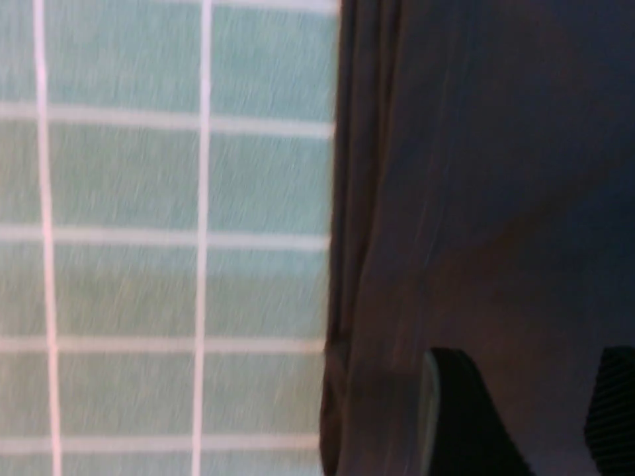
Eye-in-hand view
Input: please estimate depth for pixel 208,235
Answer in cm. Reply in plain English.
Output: Around 19.2 centimeters.
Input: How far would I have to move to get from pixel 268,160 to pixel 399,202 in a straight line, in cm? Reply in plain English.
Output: Approximately 4.6 centimeters.
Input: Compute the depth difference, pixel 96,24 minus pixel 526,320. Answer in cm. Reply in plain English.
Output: My estimate is -4.6 centimeters.
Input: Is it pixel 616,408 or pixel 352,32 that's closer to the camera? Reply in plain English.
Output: I'd say pixel 616,408.
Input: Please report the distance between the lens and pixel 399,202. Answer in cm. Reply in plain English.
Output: 19.8 centimeters.
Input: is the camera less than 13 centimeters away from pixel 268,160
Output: no
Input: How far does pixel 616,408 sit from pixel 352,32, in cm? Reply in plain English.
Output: The distance is about 12.8 centimeters.
